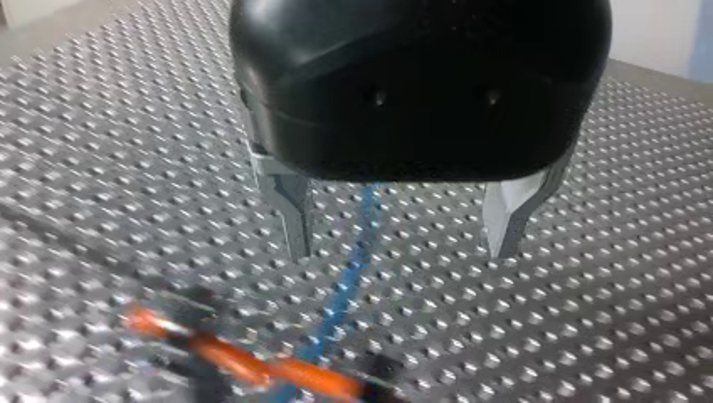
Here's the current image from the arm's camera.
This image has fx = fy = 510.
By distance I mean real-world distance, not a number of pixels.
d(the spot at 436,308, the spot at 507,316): 4 centimetres
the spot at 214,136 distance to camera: 39 centimetres
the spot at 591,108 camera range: 51 centimetres
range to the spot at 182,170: 35 centimetres
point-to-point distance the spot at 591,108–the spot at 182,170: 39 centimetres
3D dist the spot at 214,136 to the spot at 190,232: 10 centimetres
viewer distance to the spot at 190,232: 31 centimetres
